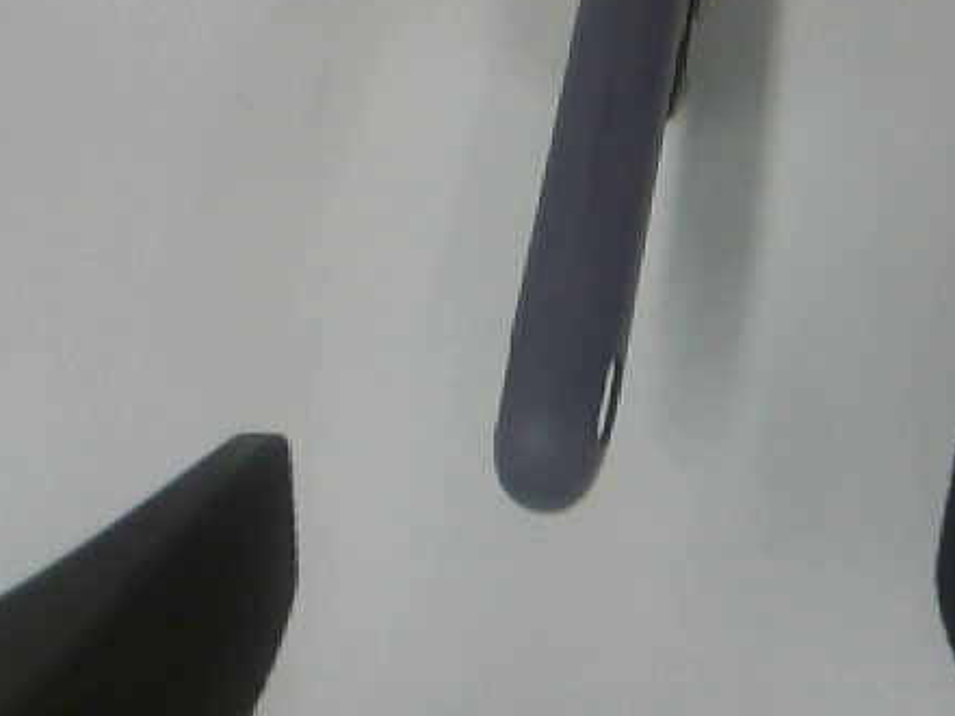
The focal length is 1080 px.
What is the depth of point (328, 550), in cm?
38.0
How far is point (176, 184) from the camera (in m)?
0.403
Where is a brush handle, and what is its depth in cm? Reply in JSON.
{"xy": [561, 386], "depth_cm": 25.2}
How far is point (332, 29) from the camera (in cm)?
41.2
